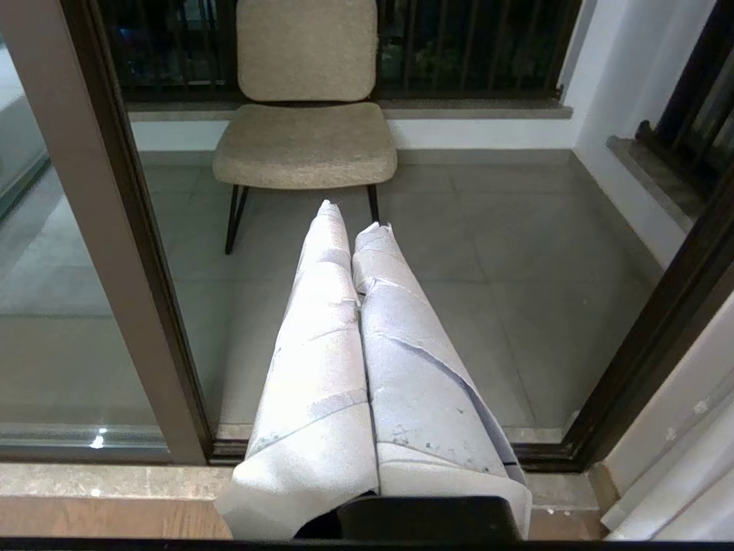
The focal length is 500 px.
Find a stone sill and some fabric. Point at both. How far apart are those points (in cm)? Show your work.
Stone sill: pixel (471, 109), depth ~ 207.8 cm
Fabric: pixel (304, 40), depth ~ 180.3 cm
Gap in the image plane ~ 71.7 cm
Depth gap = 207.8 - 180.3 = 27.5 cm
Total distance = sqrt(gap in the image plane**2 + depth gap**2) = sqrt(71.7**2 + 27.5**2) = 76.8 cm
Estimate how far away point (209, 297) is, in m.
1.691
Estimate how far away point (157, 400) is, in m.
1.003
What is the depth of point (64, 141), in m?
0.603
